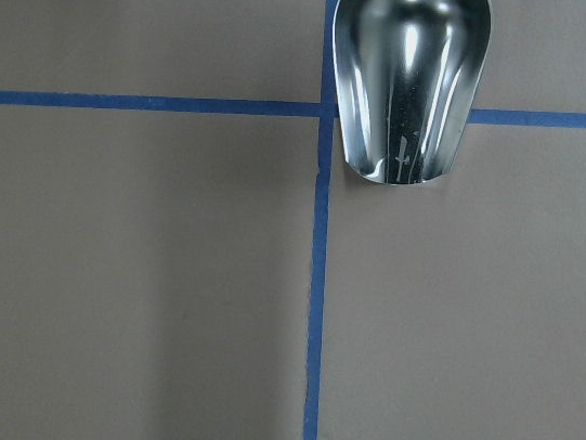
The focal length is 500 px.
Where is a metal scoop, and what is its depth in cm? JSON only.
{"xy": [412, 17], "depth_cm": 31.0}
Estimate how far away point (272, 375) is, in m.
0.351
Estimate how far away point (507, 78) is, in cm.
34.5
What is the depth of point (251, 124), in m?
0.354
